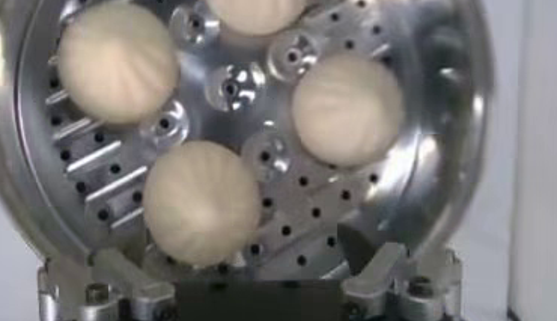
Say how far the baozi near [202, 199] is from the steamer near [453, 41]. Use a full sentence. From the baozi near [202, 199] to the steamer near [453, 41] it is 18.5 cm.
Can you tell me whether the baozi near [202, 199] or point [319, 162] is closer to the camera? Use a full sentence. When the baozi near [202, 199] and point [319, 162] are compared by distance to the camera, the closer is the baozi near [202, 199].
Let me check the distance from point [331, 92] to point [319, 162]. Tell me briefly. distance from point [331, 92] to point [319, 162] is roughly 5.4 cm
